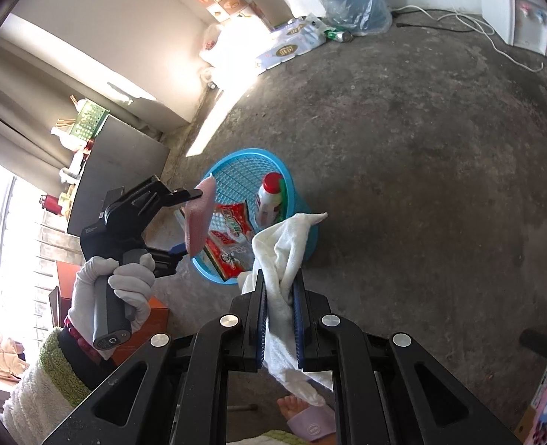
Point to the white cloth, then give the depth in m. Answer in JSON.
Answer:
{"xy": [279, 247], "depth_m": 0.128}

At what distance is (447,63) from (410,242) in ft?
1.97

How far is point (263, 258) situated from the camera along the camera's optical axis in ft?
0.41

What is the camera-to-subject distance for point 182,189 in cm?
26.6

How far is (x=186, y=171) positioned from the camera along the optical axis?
35.31 inches

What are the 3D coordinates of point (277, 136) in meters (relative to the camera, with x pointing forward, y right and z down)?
(0.677, 0.010, -0.267)

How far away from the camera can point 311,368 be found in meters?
0.07

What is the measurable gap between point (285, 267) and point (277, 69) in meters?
0.94

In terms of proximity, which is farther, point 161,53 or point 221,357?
point 161,53

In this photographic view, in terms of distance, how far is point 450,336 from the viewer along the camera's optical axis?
0.32 meters

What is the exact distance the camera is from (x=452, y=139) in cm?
39.8

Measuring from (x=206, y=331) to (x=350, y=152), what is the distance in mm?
557

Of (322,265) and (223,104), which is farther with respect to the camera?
(223,104)

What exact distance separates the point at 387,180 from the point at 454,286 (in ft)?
0.93

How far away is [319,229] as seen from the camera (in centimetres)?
53.1

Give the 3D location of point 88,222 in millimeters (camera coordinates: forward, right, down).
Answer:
(727, -784, 1)

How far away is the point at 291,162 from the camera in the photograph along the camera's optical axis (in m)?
0.62

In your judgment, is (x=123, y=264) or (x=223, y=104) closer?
(x=123, y=264)
